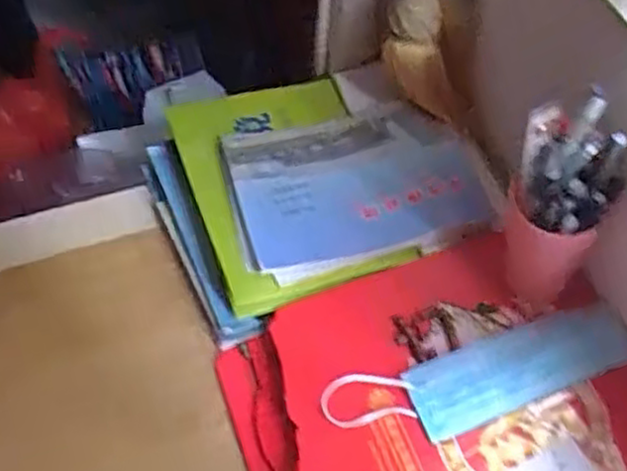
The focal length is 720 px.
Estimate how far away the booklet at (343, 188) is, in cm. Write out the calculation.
Opposite edges: (236, 209), (482, 163)
True size ≈ 21.8 cm
Size in pixels = sqrt((482 - 236)^2 + (209 - 163)^2) = 250 px
Depth = focal length * true size / size in pixels = 720 * 21.8 / 250 = 62.8 cm
